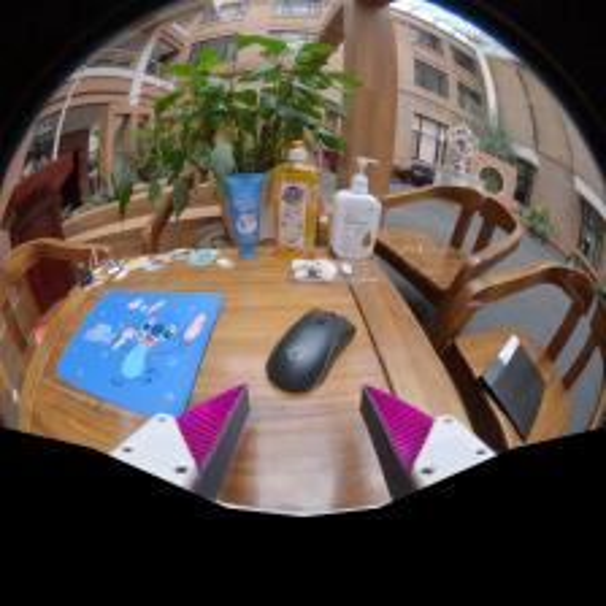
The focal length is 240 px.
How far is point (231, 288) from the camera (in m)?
0.36
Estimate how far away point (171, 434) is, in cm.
8.2
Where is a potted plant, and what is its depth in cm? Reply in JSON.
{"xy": [215, 128], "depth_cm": 58.6}
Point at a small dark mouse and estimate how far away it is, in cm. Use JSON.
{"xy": [304, 355], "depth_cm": 22.9}
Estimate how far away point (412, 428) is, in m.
0.10
